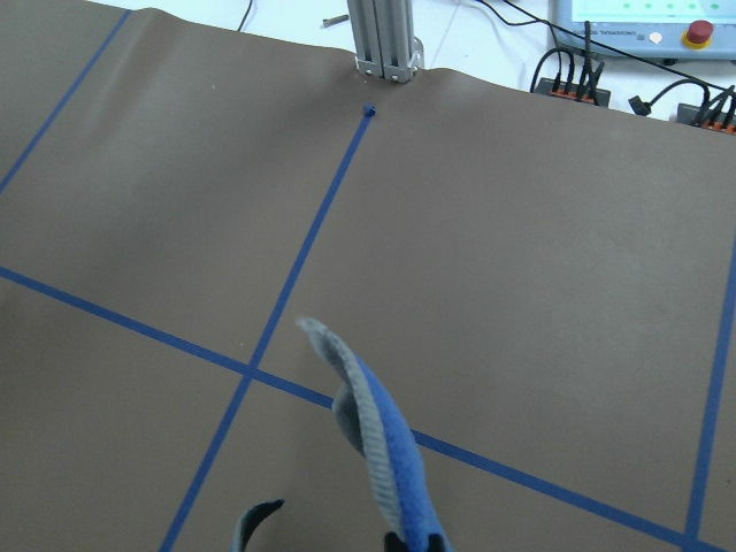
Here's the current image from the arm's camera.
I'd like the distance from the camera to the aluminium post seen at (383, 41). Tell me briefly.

The estimated depth of the aluminium post seen at (383, 41) from the camera is 23.1 inches.

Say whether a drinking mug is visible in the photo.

No, there is no drinking mug visible.

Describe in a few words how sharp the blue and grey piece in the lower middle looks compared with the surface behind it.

Softer and blurrier than the surface.

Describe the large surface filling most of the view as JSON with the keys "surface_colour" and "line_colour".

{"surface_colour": "brown", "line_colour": "blue"}

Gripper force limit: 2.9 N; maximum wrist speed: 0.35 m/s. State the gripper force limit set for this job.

The gripper force limit is 2.9 N.

